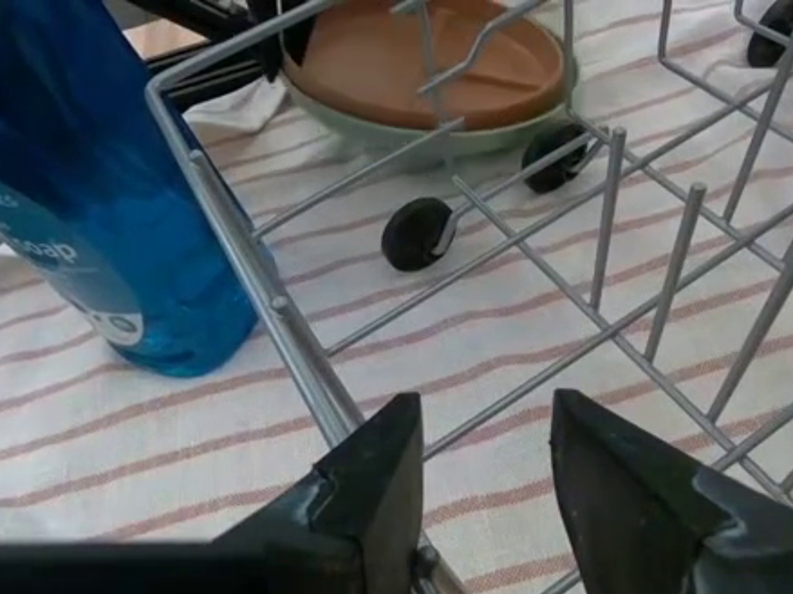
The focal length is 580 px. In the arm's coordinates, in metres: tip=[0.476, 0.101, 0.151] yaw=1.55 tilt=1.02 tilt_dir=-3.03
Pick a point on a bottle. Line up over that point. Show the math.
Bottle: pixel (4, 80)
Spot straight below the gripper: (540, 591)
Offset right in the image ≈ -0.159 m
Offset up in the image ≈ 0.132 m
Image right, in the arm's axes = (cos(yaw), sin(yaw)) = (cos(1.55), sin(1.55)) = (0.021, 1.000)
Image up, in the arm's axes = (-sin(yaw), cos(yaw)) = (-1.000, 0.021)
Move = offset right × image right + offset up × image up = -0.159 × (0.021, 1.000) + 0.132 × (-1.000, 0.021) = (-0.135, -0.156) m
Goal = tip + move = (0.476, 0.101) + (-0.135, -0.156) = (0.341, -0.055) m
Distance to move = √((-0.135)² + (-0.156)²) = 0.206 m
Lined up before the move (within 0.02 m)? 0.206 ≥ 0.02, so no
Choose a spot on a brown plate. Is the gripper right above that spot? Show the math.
Brown plate: pixel (360, 74)
Spot straight below the gripper: (540, 591)
Offset right in the image ≈ -0.076 m
Offset up in the image ≈ 0.276 m
Image right, in the arm's axes = (cos(yaw), sin(yaw)) = (cos(1.55), sin(1.55)) = (0.021, 1.000)
Image up, in the arm's axes = (-sin(yaw), cos(yaw)) = (-1.000, 0.021)
Move = offset right × image right + offset up × image up = -0.076 × (0.021, 1.000) + 0.276 × (-1.000, 0.021) = (-0.278, -0.070) m
Goal = tip + move = (0.476, 0.101) + (-0.278, -0.070) = (0.198, 0.031) m
Distance to move = √((-0.278)² + (-0.070)²) = 0.287 m
Lined up (within 0.02 m)? 0.287 ≥ 0.02, so no
